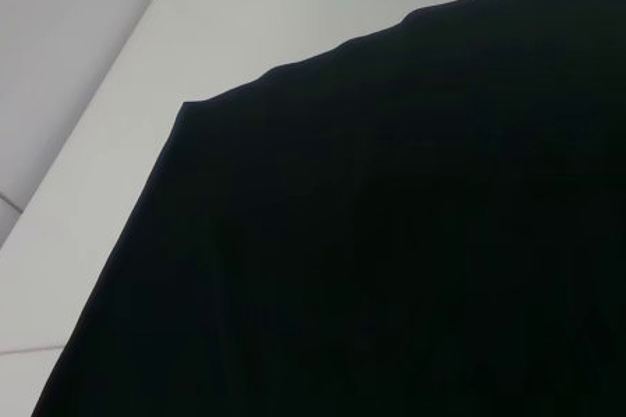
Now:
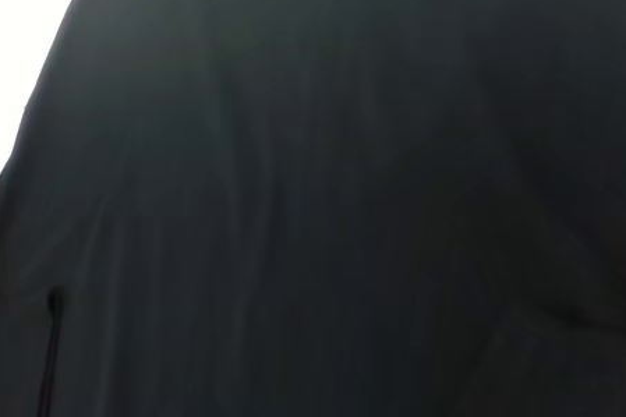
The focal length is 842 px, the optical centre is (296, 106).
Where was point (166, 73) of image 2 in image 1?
[189, 315]
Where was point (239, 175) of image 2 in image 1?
[245, 411]
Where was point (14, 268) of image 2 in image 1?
out of view
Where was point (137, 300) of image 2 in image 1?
out of view
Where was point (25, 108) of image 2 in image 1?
[64, 347]
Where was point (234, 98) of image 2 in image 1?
[246, 339]
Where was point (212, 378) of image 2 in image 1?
out of view
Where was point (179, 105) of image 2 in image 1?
[198, 345]
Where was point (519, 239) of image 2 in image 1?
out of view
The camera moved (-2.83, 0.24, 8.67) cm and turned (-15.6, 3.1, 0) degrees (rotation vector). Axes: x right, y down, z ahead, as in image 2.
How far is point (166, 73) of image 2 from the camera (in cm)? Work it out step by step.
In image 1: (189, 315)
Lens distortion: small
With the camera's turn undone = (189, 315) rotated by (15.6, -3.1, 0) degrees = (146, 82)
Parallax in x = 146 - 166 = -20 px
Pixels from centre = 146 - 296 = -150 px
Depth = (focal length · move right - pixels from centre · move ahead) / parallax = (842 · (-2.83) - (-150) · 8.67) / (-20) = (-2382.86 - (-1300.5)) / (-20) = -1082.36 / (-20) = 54.1 cm
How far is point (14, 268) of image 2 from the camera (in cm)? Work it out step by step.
In image 1: out of view, so can't triangulate
Estimated depth ≈ 53.8 cm
